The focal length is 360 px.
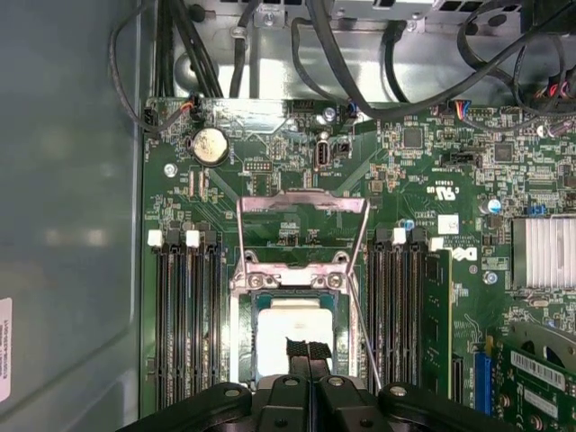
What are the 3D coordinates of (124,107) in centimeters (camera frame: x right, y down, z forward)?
(-8.6, -6.0, 18.7)

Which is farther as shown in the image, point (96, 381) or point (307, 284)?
point (307, 284)

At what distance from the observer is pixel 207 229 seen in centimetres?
21.1

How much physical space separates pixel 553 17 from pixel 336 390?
0.19 metres

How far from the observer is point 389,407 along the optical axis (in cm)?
9.7

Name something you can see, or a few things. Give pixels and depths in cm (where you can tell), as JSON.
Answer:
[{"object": "cpu", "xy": [292, 328], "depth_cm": 20.2}, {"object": "load plate", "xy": [301, 205]}]

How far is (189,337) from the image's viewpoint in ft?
0.68

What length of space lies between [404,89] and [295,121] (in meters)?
0.08

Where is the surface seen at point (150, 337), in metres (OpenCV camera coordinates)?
(-0.079, 0.068, 0.208)

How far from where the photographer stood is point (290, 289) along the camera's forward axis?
210 millimetres

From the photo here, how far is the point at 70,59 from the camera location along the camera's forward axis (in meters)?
0.14

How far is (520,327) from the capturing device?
188 millimetres

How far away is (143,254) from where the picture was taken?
20.8 centimetres

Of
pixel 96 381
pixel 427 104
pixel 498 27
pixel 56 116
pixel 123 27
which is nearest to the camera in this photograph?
pixel 56 116

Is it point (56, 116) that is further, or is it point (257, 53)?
point (257, 53)

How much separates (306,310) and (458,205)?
114 mm

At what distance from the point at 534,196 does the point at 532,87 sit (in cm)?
7.6

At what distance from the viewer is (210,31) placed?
0.757 ft
